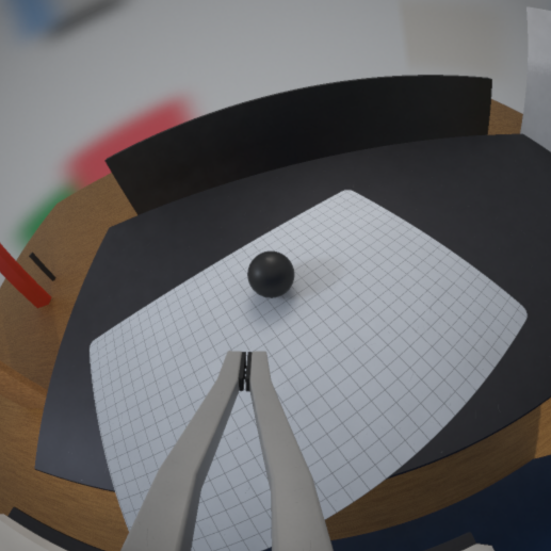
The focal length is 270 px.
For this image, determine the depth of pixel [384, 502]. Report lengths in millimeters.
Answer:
722 millimeters, roughly.
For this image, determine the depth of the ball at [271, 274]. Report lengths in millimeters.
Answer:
302 millimeters, roughly.
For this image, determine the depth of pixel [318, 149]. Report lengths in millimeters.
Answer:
723 millimeters, roughly.
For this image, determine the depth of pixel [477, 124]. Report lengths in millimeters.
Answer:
661 millimeters, roughly.
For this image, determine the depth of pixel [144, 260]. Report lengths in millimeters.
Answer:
467 millimeters, roughly.
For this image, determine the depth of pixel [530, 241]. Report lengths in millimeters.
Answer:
290 millimeters, roughly.
